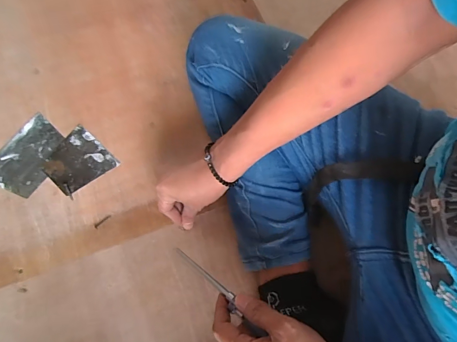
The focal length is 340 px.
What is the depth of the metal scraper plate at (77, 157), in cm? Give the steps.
Endpoints: (56, 185), (101, 143)
Actual span ≈ 10.3 cm
Apparent span = sqrt((101 - 56)^2 + (185 - 143)^2) = 62 px
Distance = focal length * actual span / apparent span = 340 * 10.3 / 62 = 56.5 cm
